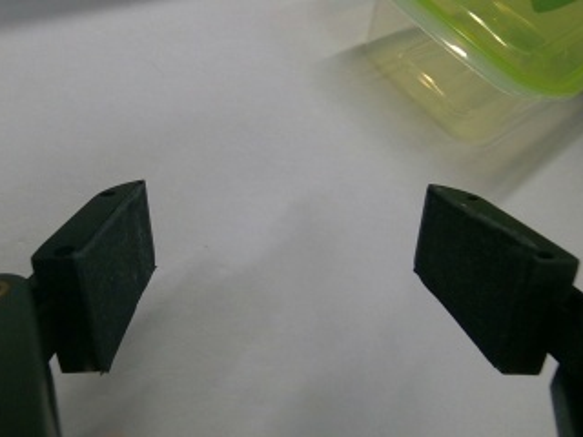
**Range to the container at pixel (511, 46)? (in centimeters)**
18.4

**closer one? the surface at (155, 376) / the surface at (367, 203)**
surface at (155, 376)

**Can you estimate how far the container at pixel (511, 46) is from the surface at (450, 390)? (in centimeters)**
15.0

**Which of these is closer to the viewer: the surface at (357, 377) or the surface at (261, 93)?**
surface at (357, 377)

